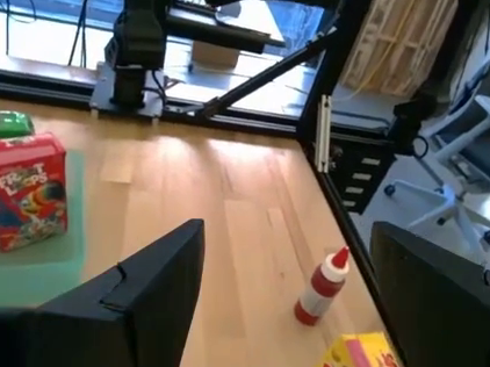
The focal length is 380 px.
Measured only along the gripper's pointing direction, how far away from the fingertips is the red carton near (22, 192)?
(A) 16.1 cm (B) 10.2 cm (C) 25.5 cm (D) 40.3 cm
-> C
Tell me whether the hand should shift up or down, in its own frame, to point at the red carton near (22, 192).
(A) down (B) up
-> A
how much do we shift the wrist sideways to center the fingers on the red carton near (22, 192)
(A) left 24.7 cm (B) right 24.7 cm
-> A
